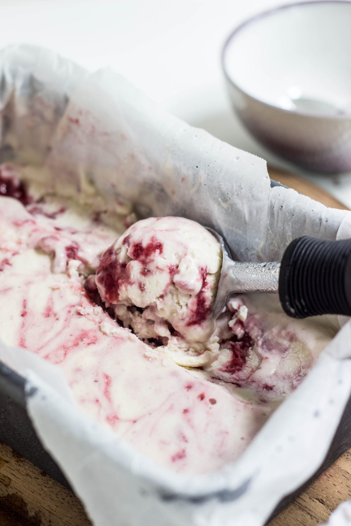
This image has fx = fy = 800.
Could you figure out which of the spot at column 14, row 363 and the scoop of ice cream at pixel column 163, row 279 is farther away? the scoop of ice cream at pixel column 163, row 279
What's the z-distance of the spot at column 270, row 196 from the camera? 319 millimetres
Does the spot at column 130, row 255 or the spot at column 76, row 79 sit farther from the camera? the spot at column 76, row 79
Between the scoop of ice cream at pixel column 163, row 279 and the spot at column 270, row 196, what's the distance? 54 millimetres
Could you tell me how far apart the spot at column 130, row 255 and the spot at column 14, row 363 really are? 70 millimetres
